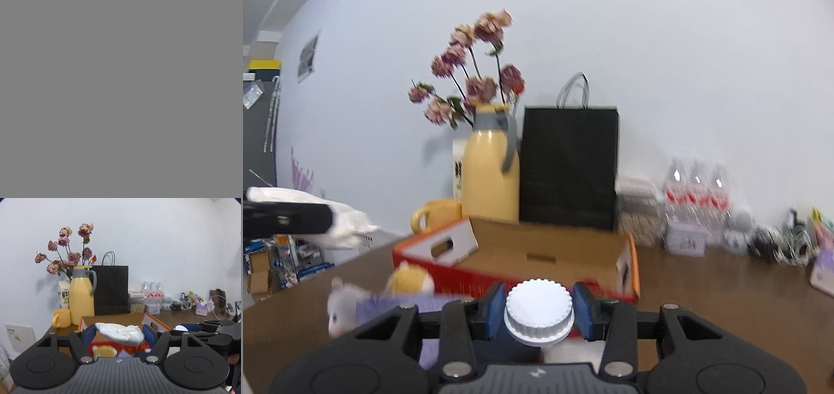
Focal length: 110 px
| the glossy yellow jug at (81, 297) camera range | 21.3 in |
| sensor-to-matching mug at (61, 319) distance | 20.0 in |
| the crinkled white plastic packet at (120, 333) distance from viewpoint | 5.1 in |
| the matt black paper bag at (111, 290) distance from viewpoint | 28.1 in |
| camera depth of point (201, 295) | 39.7 in |
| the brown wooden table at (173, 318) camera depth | 26.5 in |
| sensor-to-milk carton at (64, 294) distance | 23.4 in |
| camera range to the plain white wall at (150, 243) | 31.7 in |
